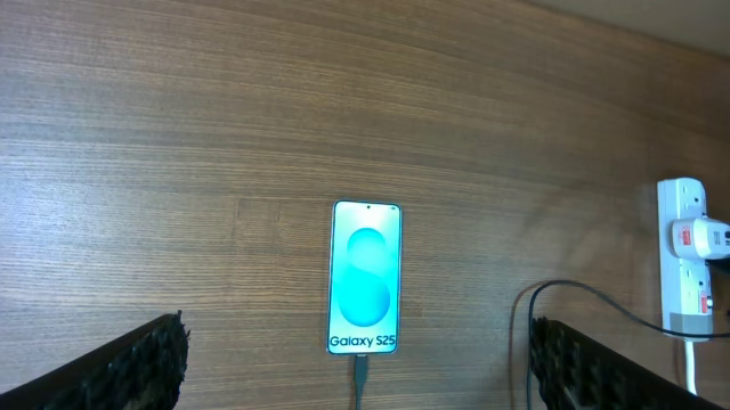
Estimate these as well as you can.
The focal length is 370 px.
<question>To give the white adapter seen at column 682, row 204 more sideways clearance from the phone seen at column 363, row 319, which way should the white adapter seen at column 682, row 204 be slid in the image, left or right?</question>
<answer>right</answer>
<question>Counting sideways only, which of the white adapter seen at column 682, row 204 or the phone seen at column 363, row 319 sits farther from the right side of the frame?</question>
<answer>the phone</answer>
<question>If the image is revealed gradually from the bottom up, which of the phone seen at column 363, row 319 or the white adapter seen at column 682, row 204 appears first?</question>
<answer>the phone</answer>
